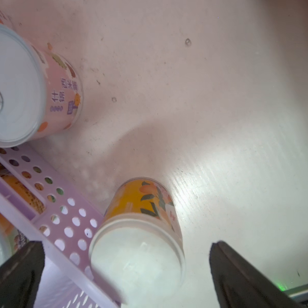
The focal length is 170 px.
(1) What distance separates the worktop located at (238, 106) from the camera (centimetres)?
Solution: 16.4 cm.
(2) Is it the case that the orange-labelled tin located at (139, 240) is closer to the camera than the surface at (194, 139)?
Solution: Yes.
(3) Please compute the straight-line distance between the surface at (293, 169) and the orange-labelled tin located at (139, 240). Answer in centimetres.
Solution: 15.3 cm.
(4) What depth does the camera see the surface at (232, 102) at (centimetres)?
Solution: 16.3 cm.
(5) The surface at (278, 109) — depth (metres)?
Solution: 0.164 m.
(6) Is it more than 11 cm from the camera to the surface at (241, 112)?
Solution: Yes.
